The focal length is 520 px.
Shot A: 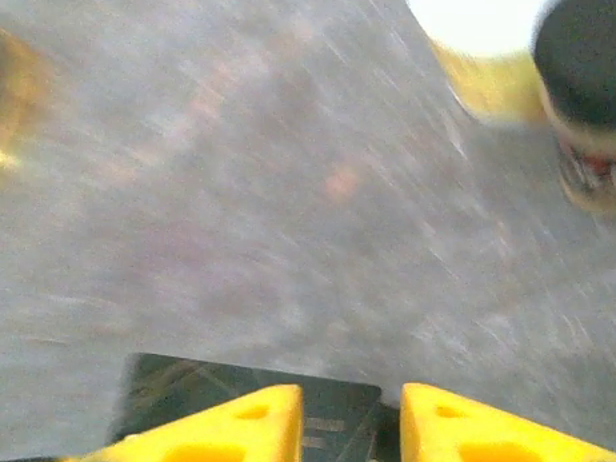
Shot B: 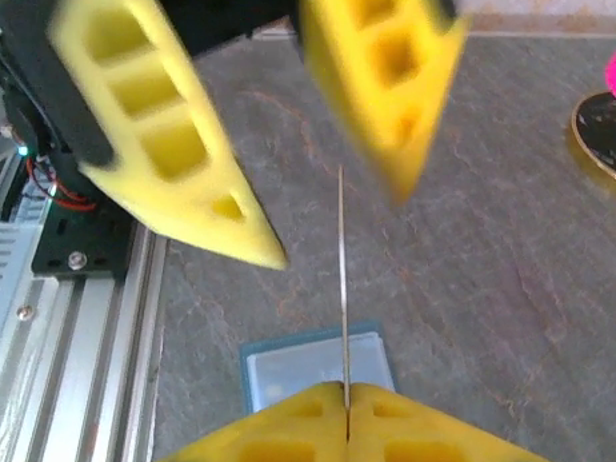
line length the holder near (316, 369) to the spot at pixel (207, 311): 9.5 cm
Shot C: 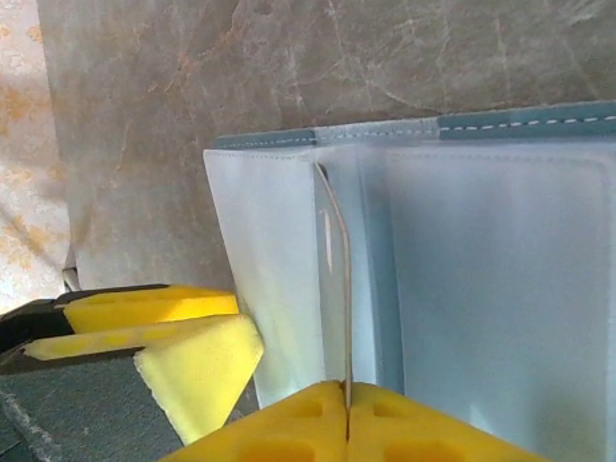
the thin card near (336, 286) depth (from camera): 12.3 cm
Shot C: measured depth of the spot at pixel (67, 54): 38.8 cm
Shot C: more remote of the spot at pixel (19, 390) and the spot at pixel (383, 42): the spot at pixel (19, 390)
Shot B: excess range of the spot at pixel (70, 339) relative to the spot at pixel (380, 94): 28.0 cm
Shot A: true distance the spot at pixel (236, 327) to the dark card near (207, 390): 11.3 cm
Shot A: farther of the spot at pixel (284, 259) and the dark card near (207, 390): the spot at pixel (284, 259)
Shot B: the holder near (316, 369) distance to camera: 36.5 cm
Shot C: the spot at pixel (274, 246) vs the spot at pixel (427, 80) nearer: the spot at pixel (427, 80)
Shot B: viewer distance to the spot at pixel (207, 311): 40.0 cm
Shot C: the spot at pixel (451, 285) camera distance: 9.4 cm
